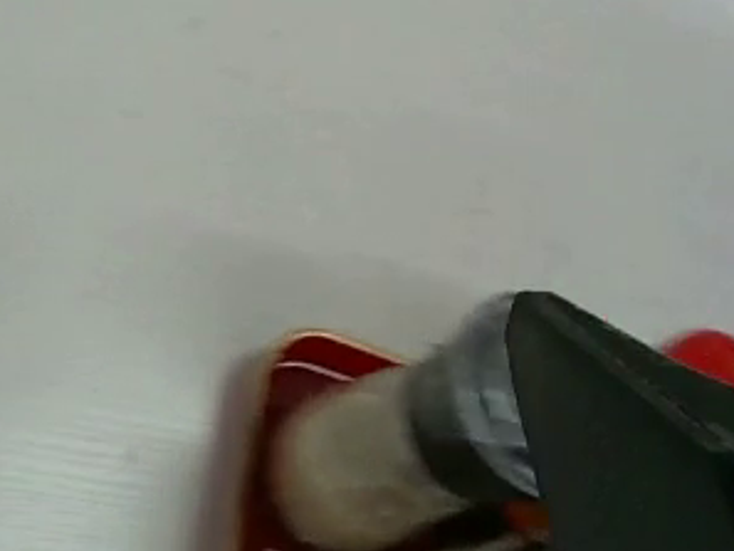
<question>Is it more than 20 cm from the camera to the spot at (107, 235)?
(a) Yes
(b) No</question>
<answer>a</answer>
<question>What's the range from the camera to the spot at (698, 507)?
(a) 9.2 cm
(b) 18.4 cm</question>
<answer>a</answer>
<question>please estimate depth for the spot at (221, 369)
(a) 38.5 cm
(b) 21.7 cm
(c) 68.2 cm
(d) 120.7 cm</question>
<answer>a</answer>
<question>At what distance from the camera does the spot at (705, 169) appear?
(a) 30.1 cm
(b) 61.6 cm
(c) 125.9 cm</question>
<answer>b</answer>
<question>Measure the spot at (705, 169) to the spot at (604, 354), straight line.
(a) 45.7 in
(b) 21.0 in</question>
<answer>b</answer>
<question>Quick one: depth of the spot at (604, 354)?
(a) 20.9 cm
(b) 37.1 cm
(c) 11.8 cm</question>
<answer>c</answer>
